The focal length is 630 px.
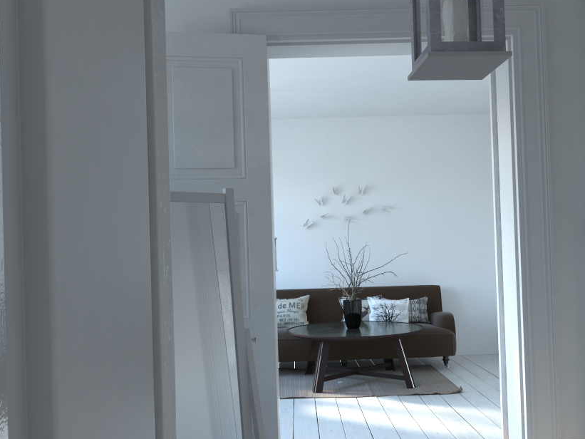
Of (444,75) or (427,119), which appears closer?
(444,75)

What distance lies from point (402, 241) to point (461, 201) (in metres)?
0.83

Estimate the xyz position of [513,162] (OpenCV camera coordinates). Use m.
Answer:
(1.17, -0.30, 3.35)

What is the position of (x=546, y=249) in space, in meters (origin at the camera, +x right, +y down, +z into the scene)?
(1.33, 0.16, 3.28)

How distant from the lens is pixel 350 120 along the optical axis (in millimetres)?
7402

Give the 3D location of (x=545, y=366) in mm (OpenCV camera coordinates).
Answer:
(1321, 768, 3242)

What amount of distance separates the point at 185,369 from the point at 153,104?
79.6 inches

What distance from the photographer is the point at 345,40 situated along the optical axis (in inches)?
133

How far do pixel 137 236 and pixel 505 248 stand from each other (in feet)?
10.7

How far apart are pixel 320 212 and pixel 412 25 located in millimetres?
5484

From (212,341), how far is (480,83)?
4.52 m

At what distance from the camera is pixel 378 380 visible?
5889 millimetres

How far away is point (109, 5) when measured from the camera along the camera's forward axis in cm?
44

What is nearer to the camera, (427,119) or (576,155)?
(576,155)

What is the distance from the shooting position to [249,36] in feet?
10.8

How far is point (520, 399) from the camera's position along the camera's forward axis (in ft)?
10.7

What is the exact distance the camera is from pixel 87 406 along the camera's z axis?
1.17ft

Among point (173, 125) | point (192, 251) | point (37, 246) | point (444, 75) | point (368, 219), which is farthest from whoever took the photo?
point (368, 219)

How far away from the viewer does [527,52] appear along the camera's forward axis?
11.0 feet

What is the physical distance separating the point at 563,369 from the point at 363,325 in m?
3.02

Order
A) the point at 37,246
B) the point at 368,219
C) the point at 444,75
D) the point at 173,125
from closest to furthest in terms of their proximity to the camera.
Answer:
1. the point at 37,246
2. the point at 444,75
3. the point at 173,125
4. the point at 368,219

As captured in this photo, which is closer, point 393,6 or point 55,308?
point 55,308

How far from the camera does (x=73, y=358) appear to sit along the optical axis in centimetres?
34
